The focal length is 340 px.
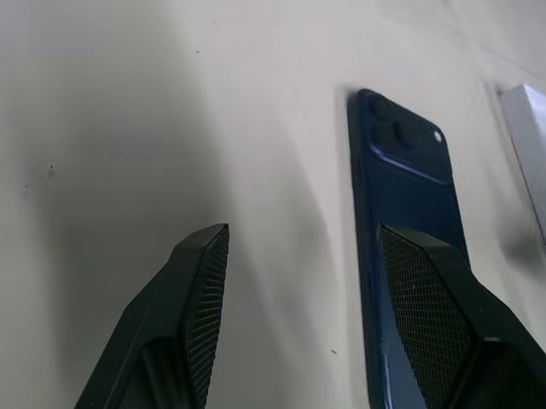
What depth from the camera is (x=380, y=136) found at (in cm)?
17.6

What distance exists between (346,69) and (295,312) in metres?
0.14

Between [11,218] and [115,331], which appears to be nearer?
[115,331]

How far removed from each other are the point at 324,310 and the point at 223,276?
0.167 ft

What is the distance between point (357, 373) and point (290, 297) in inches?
1.67

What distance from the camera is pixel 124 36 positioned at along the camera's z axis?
12.5cm

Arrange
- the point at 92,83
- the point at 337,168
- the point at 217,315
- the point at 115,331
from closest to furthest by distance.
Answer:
1. the point at 115,331
2. the point at 217,315
3. the point at 92,83
4. the point at 337,168

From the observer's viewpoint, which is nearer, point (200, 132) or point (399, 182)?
point (200, 132)

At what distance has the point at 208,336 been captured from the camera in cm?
7.5

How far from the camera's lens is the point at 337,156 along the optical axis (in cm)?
16.5

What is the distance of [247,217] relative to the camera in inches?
5.00

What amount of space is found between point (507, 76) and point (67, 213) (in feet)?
1.34

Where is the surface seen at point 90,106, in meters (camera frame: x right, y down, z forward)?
(-0.061, -0.034, 0.111)

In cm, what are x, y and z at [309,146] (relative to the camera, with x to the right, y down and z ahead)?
(1.7, -2.9, 15.6)

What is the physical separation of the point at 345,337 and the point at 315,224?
48 mm

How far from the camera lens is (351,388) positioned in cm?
12.8

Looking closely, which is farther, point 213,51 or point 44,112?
point 213,51

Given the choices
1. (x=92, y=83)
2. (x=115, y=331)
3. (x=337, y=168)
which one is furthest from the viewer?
(x=337, y=168)

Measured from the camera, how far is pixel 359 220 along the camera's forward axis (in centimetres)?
15.8

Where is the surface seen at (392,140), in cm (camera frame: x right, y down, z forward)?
(6.5, -3.7, 18.0)

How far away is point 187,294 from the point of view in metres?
0.07

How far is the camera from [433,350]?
6.9 centimetres

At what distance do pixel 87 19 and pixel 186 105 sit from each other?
4.5cm
